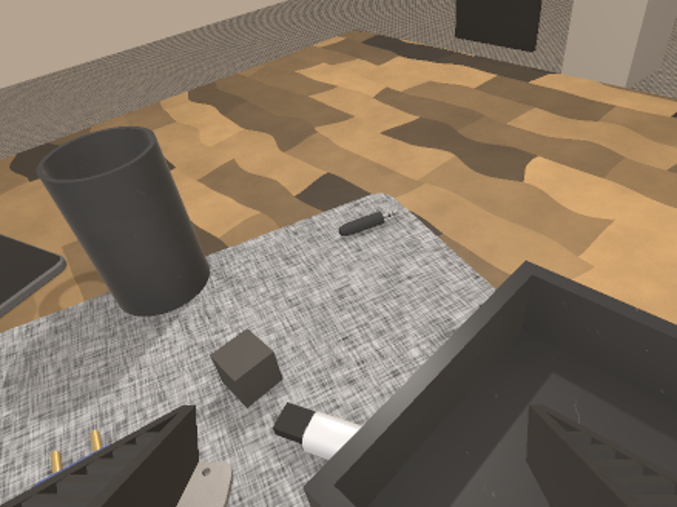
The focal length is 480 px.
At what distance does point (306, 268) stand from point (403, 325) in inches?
3.38

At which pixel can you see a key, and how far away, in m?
[204,501], 0.213 m

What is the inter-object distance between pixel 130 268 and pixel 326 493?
0.615 feet

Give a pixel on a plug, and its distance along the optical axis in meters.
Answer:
(313,430), 0.221 meters

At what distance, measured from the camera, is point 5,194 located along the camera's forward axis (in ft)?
1.582

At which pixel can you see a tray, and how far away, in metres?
(475, 413), 0.229 metres

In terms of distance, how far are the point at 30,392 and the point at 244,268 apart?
14.5 centimetres

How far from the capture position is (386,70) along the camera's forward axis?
0.615 metres

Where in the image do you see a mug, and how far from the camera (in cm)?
(128, 218), 27.0 cm

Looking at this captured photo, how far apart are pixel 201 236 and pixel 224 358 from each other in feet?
0.521

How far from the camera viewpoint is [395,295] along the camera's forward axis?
30.1 centimetres

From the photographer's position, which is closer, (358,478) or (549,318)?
(358,478)

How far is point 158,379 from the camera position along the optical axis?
10.81 inches

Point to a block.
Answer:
[247, 367]

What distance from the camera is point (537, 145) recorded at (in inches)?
16.68

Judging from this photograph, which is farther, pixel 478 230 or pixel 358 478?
pixel 478 230

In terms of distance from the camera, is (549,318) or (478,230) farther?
(478,230)

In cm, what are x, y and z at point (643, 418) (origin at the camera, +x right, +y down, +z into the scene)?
(14.1, 7.6, 21.5)

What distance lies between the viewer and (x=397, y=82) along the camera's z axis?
0.579m

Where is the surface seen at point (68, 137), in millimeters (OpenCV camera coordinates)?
(-320, -137, 575)

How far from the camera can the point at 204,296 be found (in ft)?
1.063

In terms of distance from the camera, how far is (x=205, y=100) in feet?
2.006
